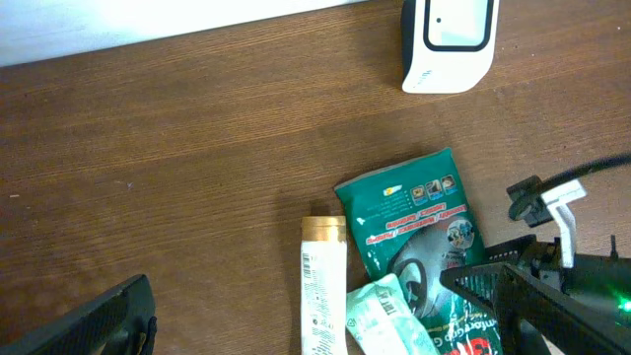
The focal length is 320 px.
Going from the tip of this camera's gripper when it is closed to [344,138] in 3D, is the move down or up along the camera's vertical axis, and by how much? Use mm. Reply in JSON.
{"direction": "up", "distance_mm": 82}

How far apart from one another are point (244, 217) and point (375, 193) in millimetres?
155

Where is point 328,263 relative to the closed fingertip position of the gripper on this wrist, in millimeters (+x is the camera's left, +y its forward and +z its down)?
(-13, 231, 53)

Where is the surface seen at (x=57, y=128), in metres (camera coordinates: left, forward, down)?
(0.304, 0.372, -0.058)

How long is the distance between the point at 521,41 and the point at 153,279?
1.788 ft

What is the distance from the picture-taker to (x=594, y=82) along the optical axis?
1.372ft

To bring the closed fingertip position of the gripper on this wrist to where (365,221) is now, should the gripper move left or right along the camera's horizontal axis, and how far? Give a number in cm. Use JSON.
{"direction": "right", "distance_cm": 5.7}

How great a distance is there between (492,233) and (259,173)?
0.290 meters

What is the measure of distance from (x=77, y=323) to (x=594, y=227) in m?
0.515

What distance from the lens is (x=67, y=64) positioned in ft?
1.252

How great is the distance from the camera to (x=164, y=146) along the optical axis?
14.85 inches

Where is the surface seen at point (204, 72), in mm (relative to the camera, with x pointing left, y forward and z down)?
(137, 390, -130)

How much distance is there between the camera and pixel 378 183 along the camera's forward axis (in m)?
0.376

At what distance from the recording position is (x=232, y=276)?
364 millimetres

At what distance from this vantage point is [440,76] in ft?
1.187

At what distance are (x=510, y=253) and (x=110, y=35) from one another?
1.660 ft

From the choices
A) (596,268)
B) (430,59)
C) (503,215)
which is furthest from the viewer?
(503,215)

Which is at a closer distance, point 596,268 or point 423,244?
point 596,268

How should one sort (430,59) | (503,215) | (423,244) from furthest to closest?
(503,215) > (423,244) > (430,59)

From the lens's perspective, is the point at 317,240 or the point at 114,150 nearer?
the point at 317,240

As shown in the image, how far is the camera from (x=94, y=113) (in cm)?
37.7

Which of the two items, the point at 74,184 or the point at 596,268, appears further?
the point at 74,184

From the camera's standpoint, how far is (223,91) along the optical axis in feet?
1.276

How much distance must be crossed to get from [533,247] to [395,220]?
5.30 inches

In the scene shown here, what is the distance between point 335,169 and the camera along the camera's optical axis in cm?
38.5

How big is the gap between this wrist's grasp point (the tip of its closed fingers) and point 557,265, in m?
0.259

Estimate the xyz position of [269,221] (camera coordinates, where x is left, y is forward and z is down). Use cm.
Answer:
(5.5, 37.4, 5.0)
